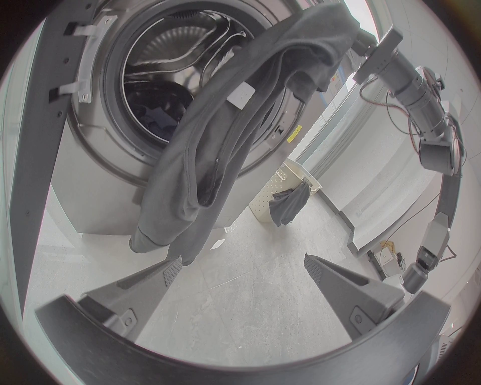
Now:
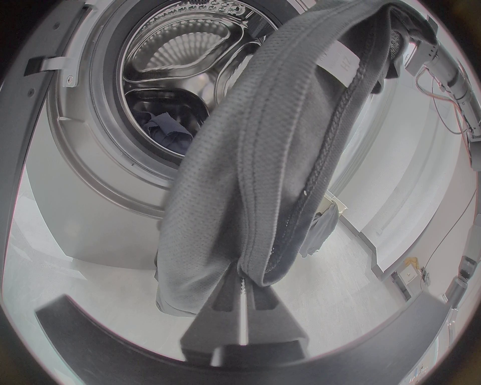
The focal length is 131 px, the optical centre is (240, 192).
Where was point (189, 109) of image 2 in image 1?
[176, 97]
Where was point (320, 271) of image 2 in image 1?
[295, 240]
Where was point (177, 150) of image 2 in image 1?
[170, 139]
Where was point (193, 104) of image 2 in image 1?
[180, 93]
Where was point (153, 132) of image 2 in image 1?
[150, 125]
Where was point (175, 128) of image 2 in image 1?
[168, 122]
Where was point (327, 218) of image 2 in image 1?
[298, 193]
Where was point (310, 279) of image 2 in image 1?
[284, 246]
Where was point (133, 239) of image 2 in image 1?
[138, 209]
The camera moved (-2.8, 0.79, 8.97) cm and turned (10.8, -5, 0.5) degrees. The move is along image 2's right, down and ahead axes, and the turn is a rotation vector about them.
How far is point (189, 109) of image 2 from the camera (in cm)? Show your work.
Same point in image 1: (176, 97)
Lens distortion: too large to triangulate
Estimated depth ~ 36.3 cm
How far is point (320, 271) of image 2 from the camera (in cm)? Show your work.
Same point in image 1: (295, 240)
Lens distortion: too large to triangulate
Estimated depth ~ 62.5 cm
